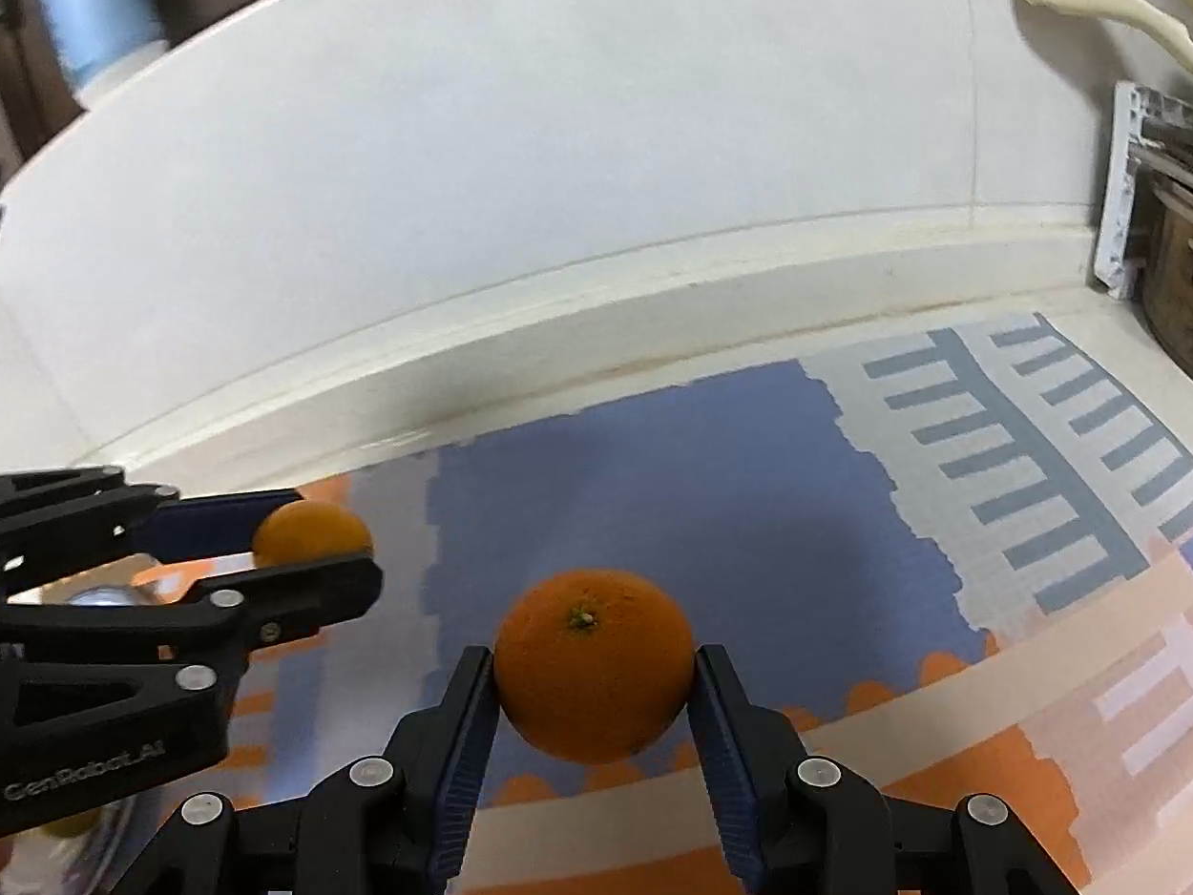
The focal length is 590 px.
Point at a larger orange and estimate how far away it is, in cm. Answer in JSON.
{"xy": [592, 654], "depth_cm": 10.5}
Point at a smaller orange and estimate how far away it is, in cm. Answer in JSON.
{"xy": [295, 532], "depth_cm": 14.5}
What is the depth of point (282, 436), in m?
0.30
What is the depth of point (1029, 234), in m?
0.28
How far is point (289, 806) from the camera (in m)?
0.07
